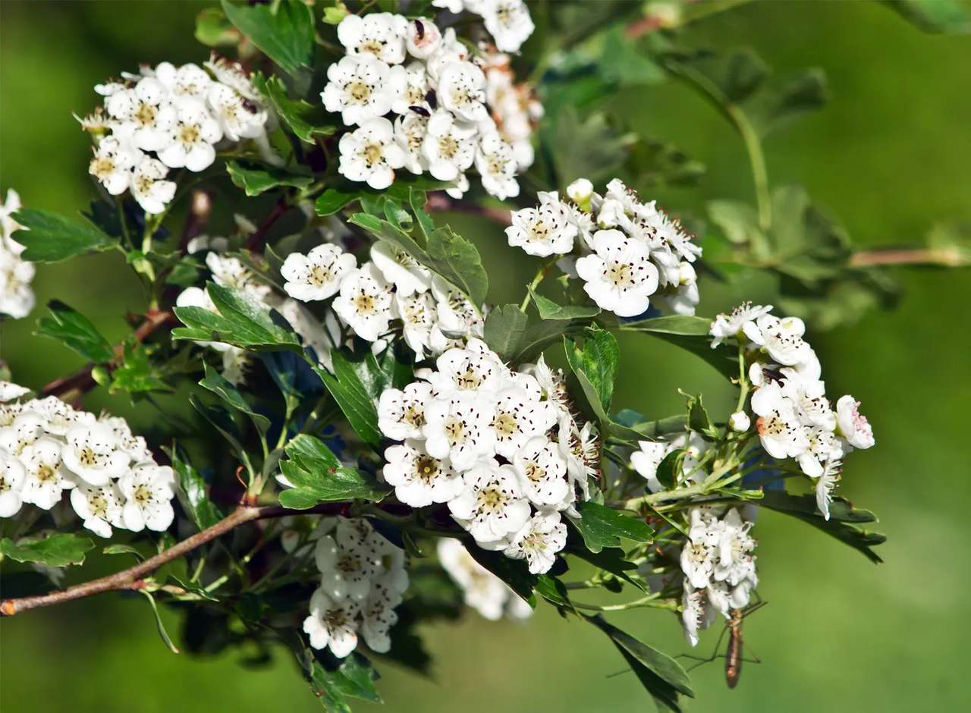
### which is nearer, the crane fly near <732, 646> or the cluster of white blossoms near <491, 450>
The cluster of white blossoms

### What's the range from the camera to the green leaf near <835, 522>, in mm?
279 millimetres

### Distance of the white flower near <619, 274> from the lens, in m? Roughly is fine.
0.27 metres

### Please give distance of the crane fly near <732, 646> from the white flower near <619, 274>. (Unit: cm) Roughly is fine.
9 centimetres

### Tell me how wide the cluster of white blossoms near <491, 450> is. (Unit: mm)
33 millimetres

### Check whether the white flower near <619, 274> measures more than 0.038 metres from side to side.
No

